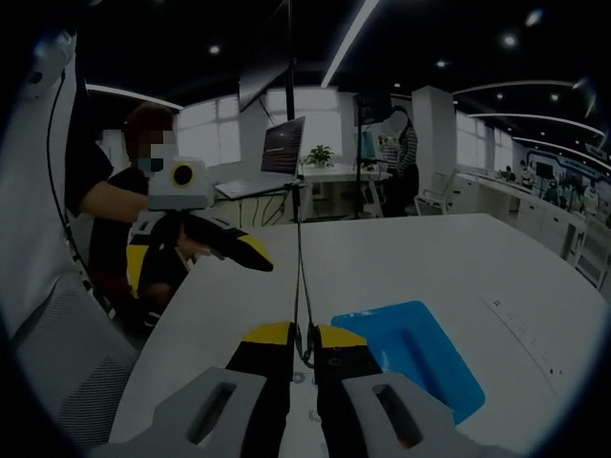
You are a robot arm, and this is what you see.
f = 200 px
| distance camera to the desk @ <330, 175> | 2.02m |
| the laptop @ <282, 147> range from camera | 0.78m |
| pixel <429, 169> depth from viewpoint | 3.21m |
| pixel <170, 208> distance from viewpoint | 0.19m |
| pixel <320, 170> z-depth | 2.39m |
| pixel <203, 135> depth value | 3.78m |
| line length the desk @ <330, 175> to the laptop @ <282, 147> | 1.31m |
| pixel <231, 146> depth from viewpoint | 3.93m |
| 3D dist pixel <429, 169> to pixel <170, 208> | 4.09m |
